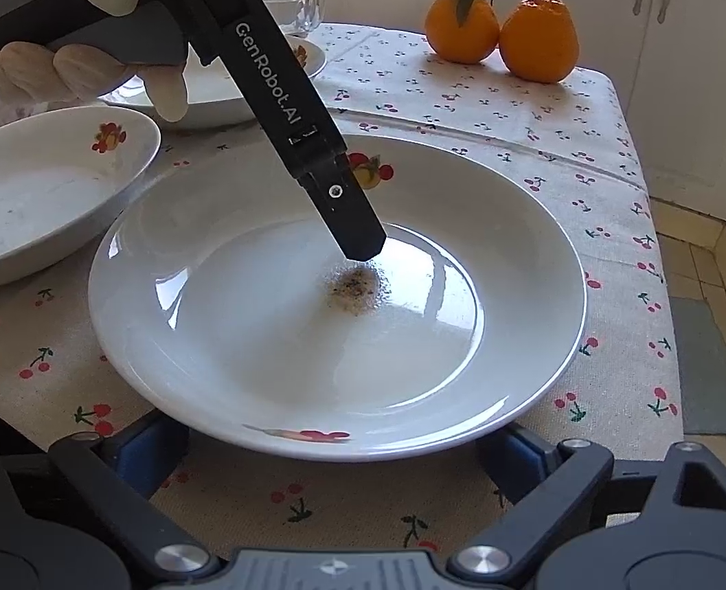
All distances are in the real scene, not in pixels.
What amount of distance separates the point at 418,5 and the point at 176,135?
1023 mm

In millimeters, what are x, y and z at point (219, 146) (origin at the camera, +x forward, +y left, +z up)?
(310, 91, 95)

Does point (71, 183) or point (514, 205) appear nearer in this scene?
point (514, 205)

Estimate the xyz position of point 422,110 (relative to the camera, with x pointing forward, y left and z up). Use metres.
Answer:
(0.372, -0.047, 0.140)

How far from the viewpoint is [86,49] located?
0.491 ft

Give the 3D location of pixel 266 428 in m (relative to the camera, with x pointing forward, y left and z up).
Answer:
(0.143, 0.028, -0.039)

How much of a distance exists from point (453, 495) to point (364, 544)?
0.102ft

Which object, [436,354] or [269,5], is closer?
[436,354]

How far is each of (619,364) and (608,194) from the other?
5.82 inches

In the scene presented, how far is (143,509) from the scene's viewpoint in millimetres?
64

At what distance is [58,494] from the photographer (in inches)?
2.80

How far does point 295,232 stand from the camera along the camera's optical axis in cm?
20.0

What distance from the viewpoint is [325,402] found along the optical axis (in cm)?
14.5

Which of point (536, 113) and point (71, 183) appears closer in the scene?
point (71, 183)

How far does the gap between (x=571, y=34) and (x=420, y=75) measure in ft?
0.515

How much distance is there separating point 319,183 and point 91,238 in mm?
122

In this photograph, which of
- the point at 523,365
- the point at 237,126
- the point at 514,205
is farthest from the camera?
the point at 237,126

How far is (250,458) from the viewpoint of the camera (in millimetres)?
149

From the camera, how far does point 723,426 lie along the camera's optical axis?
0.780 m

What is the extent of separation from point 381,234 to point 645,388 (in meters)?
0.120

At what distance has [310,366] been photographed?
0.155 m

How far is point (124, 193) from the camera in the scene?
211mm

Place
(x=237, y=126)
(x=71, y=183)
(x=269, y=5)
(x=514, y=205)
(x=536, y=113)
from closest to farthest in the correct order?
(x=514, y=205), (x=71, y=183), (x=237, y=126), (x=536, y=113), (x=269, y=5)
